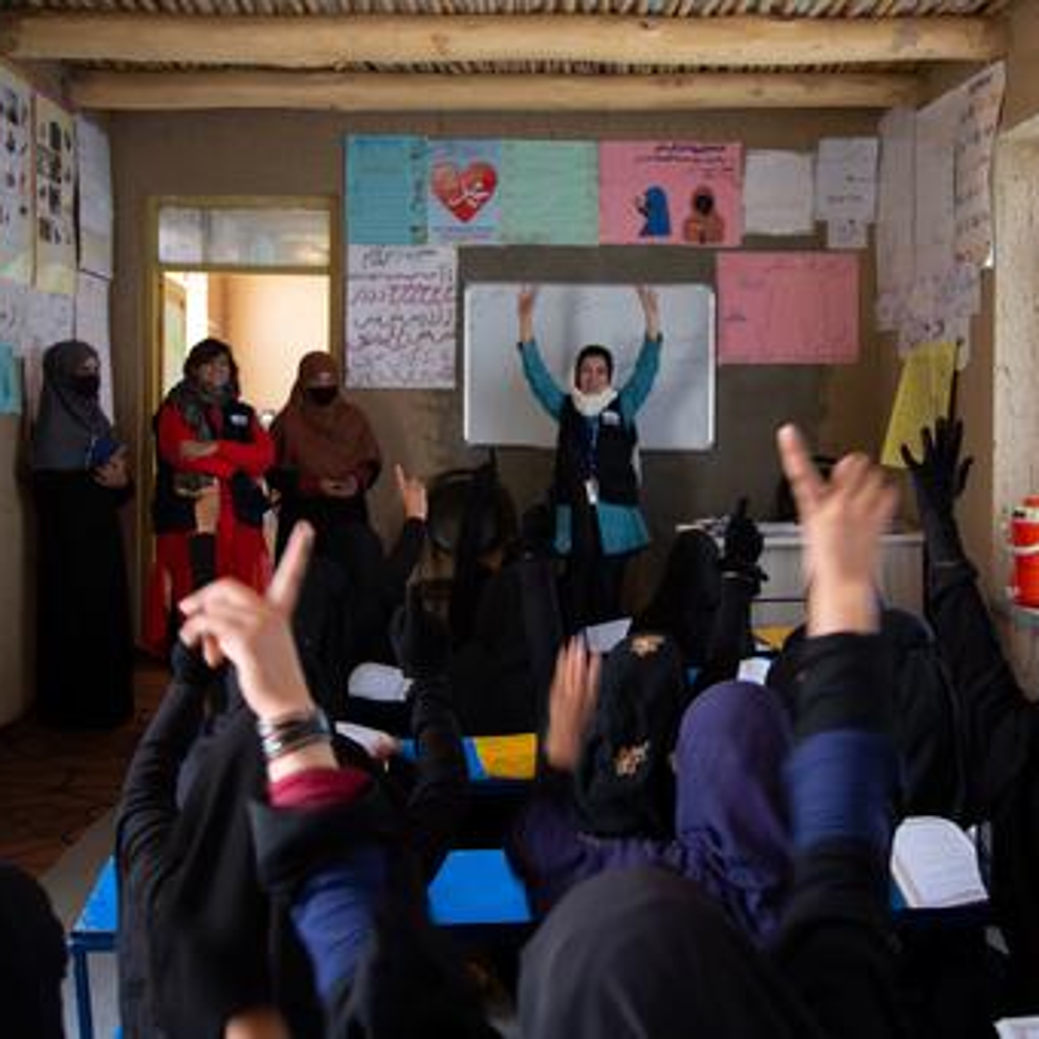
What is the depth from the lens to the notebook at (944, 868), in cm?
228.9
